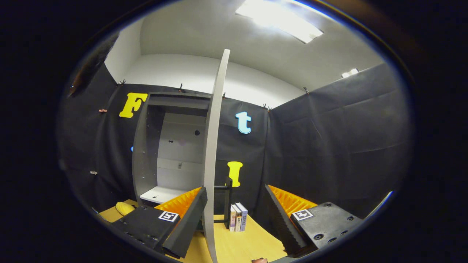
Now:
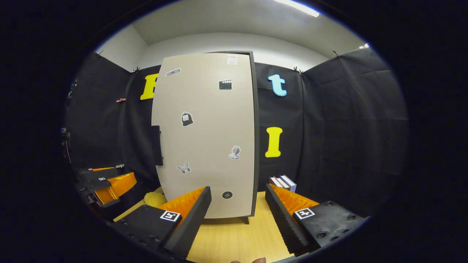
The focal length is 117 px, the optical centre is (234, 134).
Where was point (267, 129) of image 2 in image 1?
[228, 163]
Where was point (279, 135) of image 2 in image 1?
[239, 169]
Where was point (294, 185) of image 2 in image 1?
[245, 210]
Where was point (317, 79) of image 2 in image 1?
[281, 117]
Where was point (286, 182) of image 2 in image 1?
[239, 208]
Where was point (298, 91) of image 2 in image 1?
[263, 128]
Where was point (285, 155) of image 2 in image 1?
[244, 186]
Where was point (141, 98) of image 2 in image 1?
[120, 114]
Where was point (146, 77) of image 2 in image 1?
[128, 94]
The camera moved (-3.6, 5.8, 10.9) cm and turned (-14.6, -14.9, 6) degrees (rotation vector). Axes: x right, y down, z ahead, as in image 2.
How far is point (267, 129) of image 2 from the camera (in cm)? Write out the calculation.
Match in image 1: (228, 163)
Lens distortion: too large to triangulate
Depth by eye ≈ 91.3 cm
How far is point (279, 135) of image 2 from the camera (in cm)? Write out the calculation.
Match in image 1: (239, 169)
Lens distortion: too large to triangulate
Depth by eye ≈ 92.0 cm
